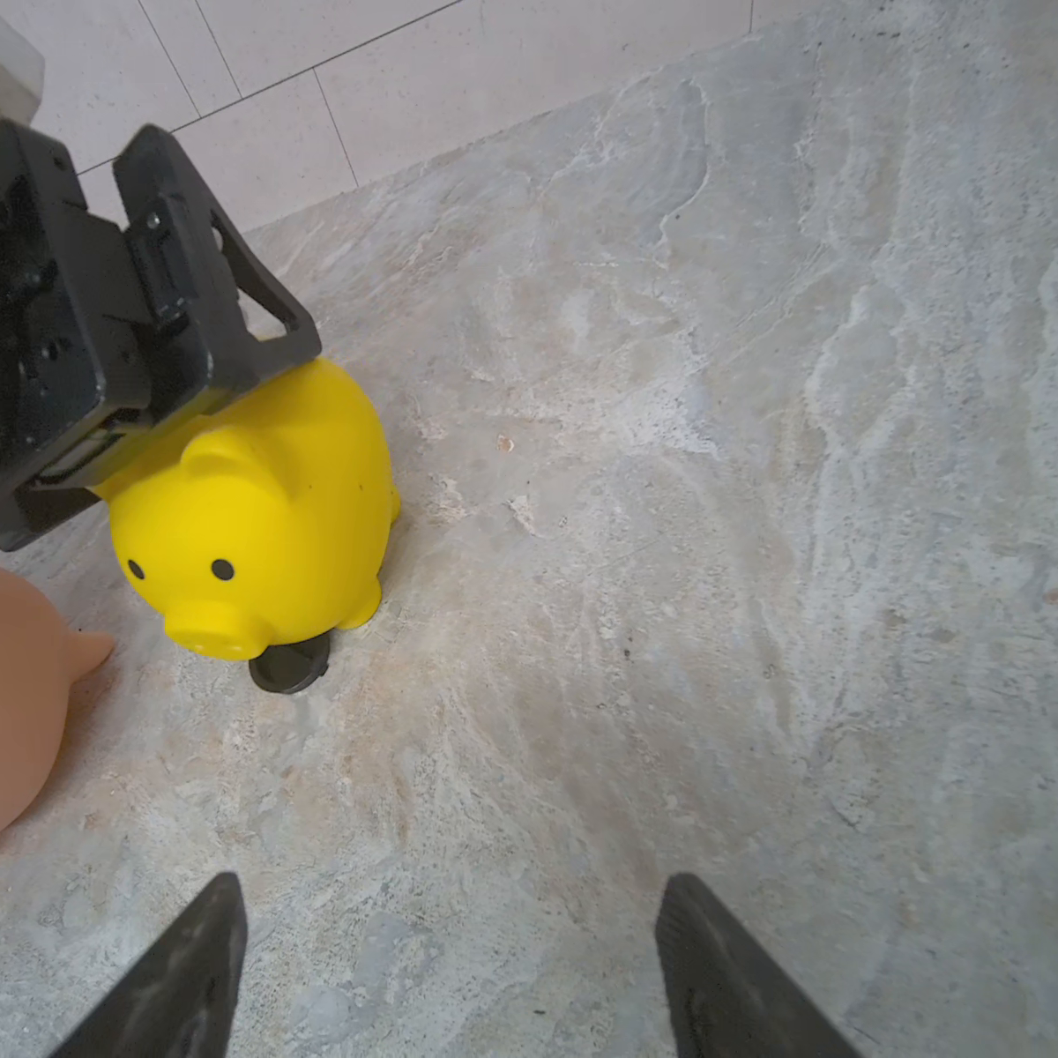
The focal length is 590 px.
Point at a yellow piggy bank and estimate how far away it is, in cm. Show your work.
Position in the image: (257, 504)
Edges: (137, 591), (390, 465)
Size in the image = sqrt((390 - 137)**2 + (591 - 465)**2) = 283 px
Physical size ~ 9.6 cm
Depth = focal length * physical size / size in the image = 590 * 9.6 / 283 = 20.0 cm
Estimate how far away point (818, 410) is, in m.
0.244
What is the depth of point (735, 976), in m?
0.071
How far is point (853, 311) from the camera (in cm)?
26.3
